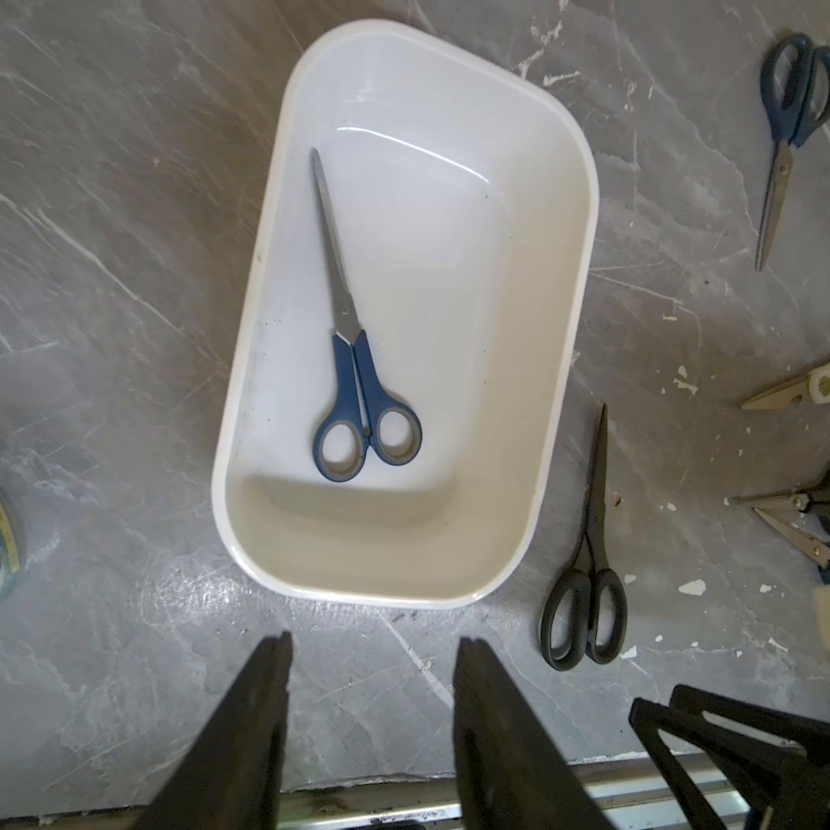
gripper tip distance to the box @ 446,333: 221 millimeters
